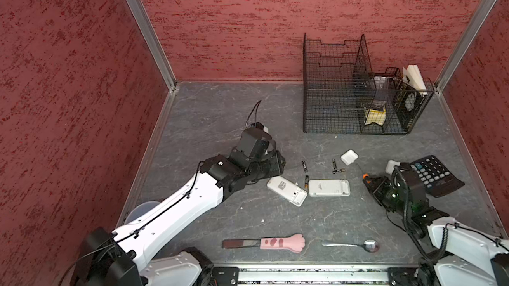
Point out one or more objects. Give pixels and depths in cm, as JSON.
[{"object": "pink cat paw knife", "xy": [296, 243], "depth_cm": 79.6}, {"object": "white papers in basket", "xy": [411, 75], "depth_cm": 99.8}, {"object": "metal spoon", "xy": [371, 246], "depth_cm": 79.4}, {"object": "black wire basket", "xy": [342, 94], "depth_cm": 120.5}]
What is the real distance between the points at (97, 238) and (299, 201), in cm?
57.7
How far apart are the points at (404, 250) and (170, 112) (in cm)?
97.7
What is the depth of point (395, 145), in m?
1.048
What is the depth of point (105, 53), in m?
0.841
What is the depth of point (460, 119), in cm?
114.0
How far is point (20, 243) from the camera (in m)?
0.578
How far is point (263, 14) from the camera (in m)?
1.010
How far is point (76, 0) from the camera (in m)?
0.729
